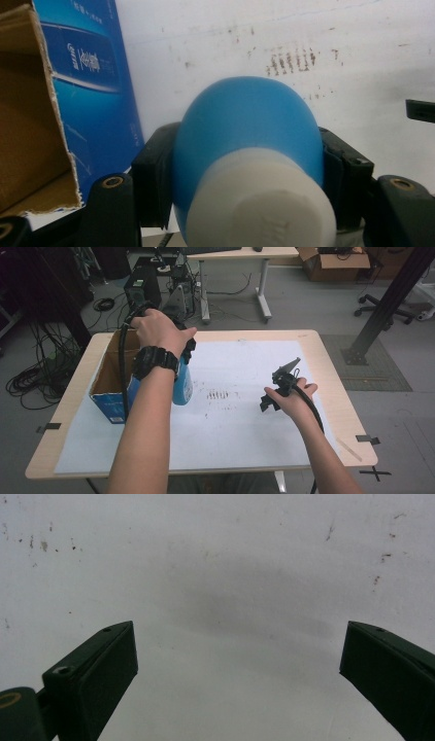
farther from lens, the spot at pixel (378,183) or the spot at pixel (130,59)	The spot at pixel (130,59)
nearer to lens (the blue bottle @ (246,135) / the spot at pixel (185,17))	The blue bottle @ (246,135)
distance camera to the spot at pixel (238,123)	3.0 inches
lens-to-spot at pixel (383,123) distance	13.2 inches
